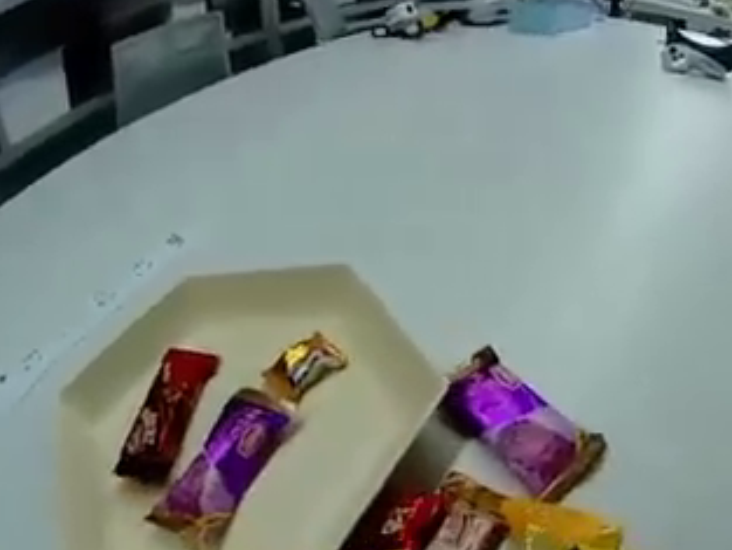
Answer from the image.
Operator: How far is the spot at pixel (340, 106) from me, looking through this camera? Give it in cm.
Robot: 68.6cm
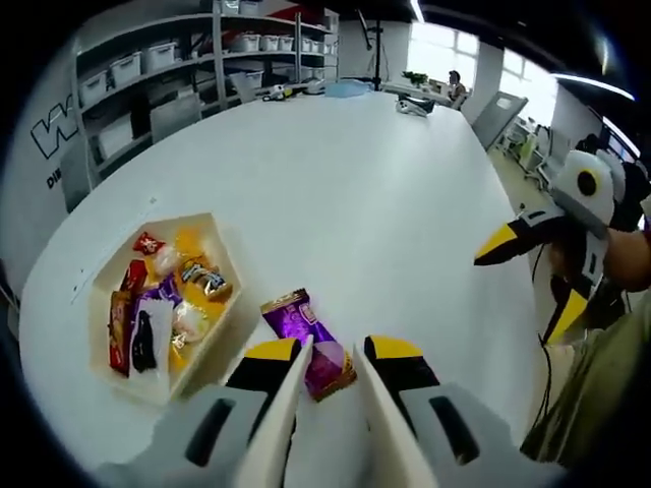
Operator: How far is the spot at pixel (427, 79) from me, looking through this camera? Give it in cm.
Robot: 252.9cm
